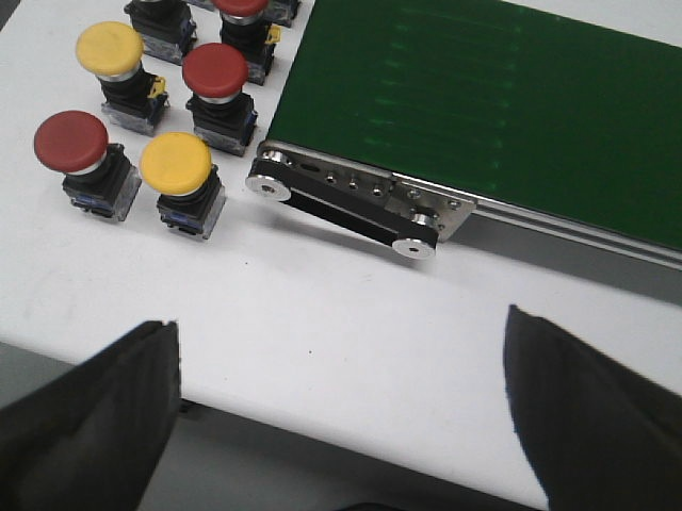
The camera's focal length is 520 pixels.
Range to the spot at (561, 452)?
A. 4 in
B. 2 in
A

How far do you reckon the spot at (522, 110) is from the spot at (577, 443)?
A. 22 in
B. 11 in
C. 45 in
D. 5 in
B

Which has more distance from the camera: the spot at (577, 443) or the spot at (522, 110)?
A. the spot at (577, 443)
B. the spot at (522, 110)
B

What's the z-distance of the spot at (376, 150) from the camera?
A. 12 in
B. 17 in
A

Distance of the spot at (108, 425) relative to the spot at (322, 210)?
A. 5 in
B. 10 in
B

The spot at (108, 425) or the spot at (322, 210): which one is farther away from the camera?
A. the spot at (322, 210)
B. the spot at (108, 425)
A

